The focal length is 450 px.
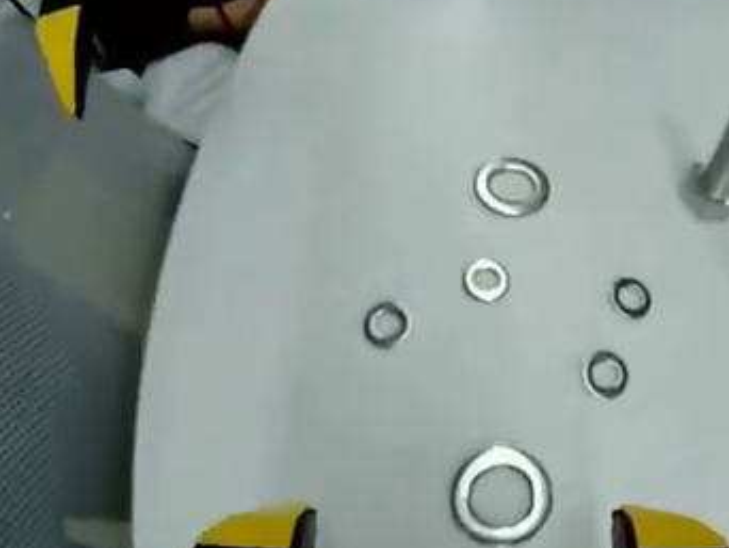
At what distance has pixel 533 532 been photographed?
12.5 cm

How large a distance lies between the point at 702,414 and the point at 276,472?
164 mm

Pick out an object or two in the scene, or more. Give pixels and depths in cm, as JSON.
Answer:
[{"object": "large washer", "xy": [501, 495], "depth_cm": 13.4}, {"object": "desk", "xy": [386, 75], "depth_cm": 26.4}]

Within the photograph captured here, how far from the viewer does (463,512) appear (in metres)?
0.13

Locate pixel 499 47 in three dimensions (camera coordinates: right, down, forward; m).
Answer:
(0.083, -0.153, 0.266)

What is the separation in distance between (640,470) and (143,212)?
26.8 cm

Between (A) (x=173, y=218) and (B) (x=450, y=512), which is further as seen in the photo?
(A) (x=173, y=218)

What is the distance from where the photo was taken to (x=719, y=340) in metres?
0.14

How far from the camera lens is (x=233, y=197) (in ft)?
0.76

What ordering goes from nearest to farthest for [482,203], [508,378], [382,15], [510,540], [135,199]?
[510,540]
[508,378]
[482,203]
[135,199]
[382,15]

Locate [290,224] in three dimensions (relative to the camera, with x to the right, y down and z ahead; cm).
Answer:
(-3.5, -2.3, 21.3)

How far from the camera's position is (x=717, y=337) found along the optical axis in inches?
5.66

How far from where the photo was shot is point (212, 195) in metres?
0.24

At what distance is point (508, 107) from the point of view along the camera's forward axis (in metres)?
0.23

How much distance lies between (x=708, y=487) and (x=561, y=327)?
0.286ft

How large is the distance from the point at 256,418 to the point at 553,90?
0.23m

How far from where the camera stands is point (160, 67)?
2.467 ft

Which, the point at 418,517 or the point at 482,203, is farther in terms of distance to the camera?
the point at 482,203
